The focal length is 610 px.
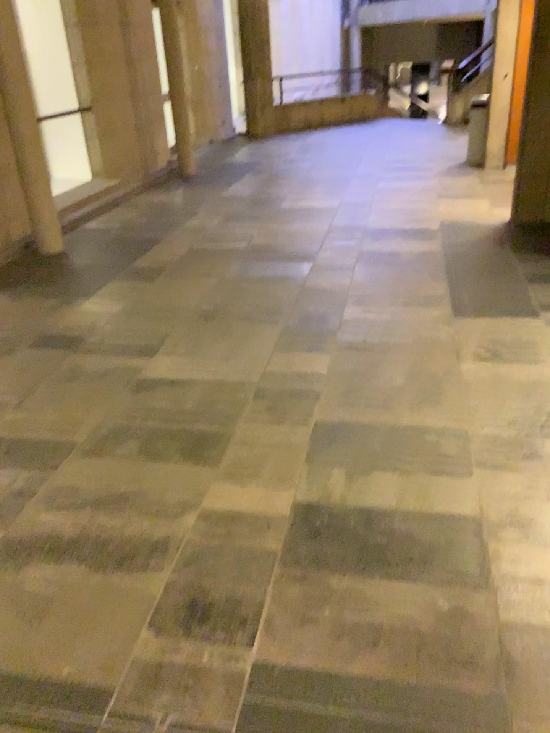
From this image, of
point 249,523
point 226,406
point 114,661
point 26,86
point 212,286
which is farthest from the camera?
point 26,86

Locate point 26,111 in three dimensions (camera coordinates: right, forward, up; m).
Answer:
(-1.87, 4.61, 1.86)

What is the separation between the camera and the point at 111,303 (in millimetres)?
3850

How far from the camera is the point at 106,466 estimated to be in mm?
2291

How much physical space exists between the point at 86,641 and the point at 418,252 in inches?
142

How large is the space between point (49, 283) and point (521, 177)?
3.58 meters

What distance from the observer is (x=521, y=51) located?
450cm

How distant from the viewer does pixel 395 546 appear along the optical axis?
1839 millimetres

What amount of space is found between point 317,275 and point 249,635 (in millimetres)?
2887

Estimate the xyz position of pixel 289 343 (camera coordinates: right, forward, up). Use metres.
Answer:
(0.08, 3.16, 0.08)

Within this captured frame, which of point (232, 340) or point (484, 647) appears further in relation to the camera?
point (232, 340)

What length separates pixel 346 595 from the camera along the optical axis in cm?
168

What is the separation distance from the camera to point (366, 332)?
3252 mm

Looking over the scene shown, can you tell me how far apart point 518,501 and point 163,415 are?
1427mm

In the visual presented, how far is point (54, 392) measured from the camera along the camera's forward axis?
2.83 m

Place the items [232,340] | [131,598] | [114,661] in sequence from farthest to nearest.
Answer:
[232,340] → [131,598] → [114,661]

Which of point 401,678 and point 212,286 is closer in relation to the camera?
point 401,678

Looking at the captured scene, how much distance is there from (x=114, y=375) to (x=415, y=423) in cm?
144

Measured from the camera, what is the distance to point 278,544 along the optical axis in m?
1.88

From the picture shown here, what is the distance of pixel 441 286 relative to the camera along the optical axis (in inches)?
151

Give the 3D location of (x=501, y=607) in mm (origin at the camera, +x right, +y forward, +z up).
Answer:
(607, 1627, -663)

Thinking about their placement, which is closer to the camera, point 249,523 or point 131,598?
point 131,598

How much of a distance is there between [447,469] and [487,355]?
98cm
